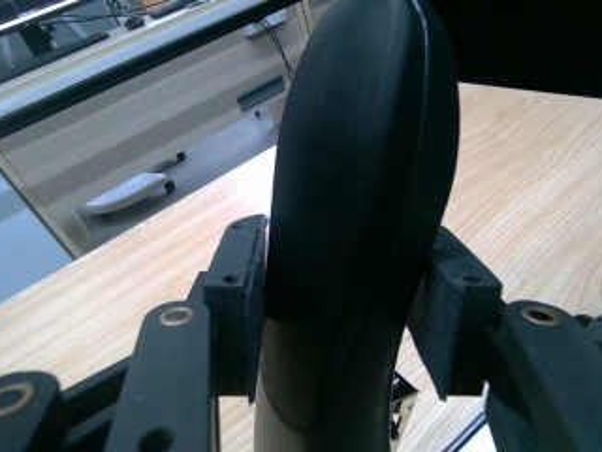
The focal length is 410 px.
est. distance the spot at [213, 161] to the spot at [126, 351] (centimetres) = 182.6
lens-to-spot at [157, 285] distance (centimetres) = 44.0
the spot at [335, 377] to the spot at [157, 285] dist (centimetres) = 39.4
